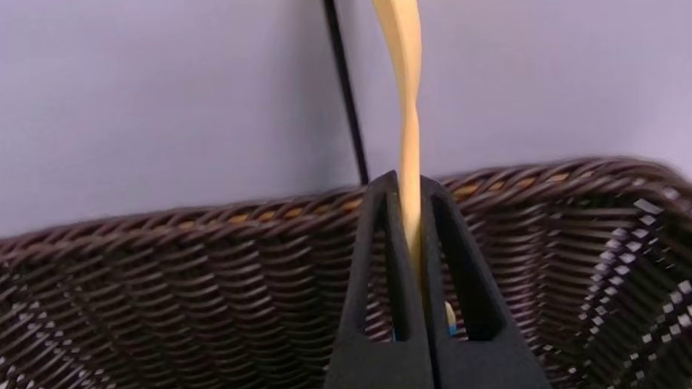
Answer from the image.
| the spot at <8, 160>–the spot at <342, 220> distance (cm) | 11.8 |
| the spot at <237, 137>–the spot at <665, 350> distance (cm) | 16.2 |
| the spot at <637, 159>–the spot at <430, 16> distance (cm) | 9.2 |
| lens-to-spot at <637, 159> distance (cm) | 16.7 |
